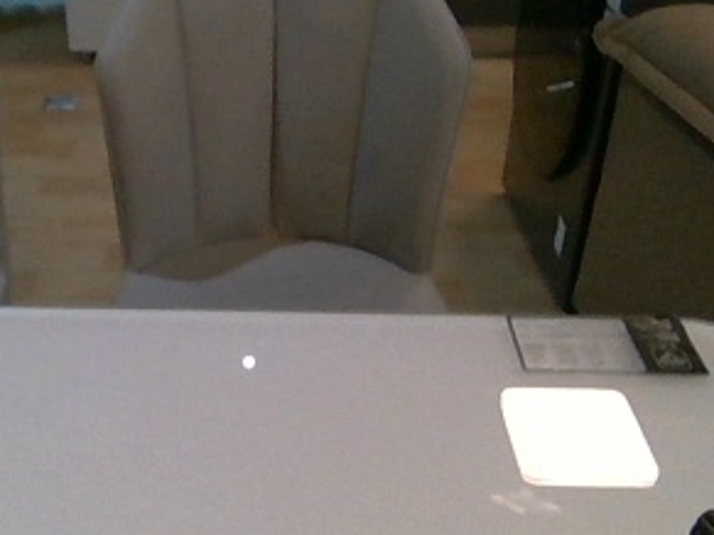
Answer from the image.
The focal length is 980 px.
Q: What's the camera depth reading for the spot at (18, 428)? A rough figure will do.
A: ~65 centimeters
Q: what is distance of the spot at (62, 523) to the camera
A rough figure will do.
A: ~57 centimeters
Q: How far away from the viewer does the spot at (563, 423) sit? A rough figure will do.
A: ~70 centimeters
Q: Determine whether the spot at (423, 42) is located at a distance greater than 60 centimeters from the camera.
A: yes
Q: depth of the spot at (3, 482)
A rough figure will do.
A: ~59 centimeters
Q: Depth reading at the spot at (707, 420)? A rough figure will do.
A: ~72 centimeters
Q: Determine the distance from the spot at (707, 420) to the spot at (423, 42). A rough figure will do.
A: ~56 centimeters
